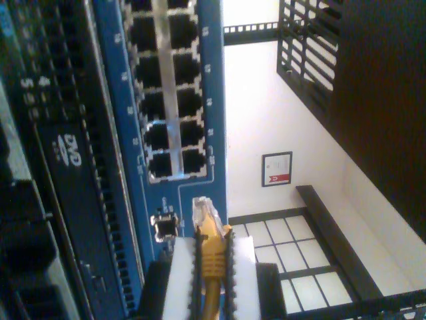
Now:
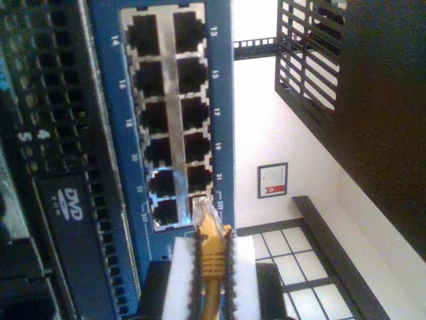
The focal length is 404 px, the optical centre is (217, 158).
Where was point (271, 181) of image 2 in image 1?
[275, 170]
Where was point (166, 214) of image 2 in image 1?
[160, 167]
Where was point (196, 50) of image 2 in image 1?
[186, 6]
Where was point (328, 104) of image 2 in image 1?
[327, 83]
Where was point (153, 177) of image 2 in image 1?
[148, 130]
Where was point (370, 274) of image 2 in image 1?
[372, 263]
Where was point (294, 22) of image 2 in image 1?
[296, 3]
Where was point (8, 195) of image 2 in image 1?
[12, 138]
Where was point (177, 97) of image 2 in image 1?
[169, 52]
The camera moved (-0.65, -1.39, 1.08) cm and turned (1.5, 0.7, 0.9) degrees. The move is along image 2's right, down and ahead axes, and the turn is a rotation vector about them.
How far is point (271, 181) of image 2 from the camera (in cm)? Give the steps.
In image 1: (275, 170)
Lens distortion: small
With the camera's turn undone = (275, 170) rotated by (-1.5, -0.7, -0.9) degrees = (270, 180)
Disparity in x = 270 - 271 = -1 px, too small to triangulate
Estimated depth ≈ 313.0 cm
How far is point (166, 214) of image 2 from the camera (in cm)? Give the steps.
In image 1: (160, 167)
Lens distortion: small
With the camera's turn undone = (160, 167) rotated by (-1.5, -0.7, -0.9) degrees = (155, 179)
Disparity in y = 179 - 214 = -35 px
Pixels from centre = 179 - 158 = 21 px
Depth = (focal length * move down - pixels from centre * move ahead) / disparity = (404 * (-1.39) - 21 * 1.08) / (-35) = (-561.56 - 22.68) / (-35) = -584.24 / (-35) = 16.7 cm
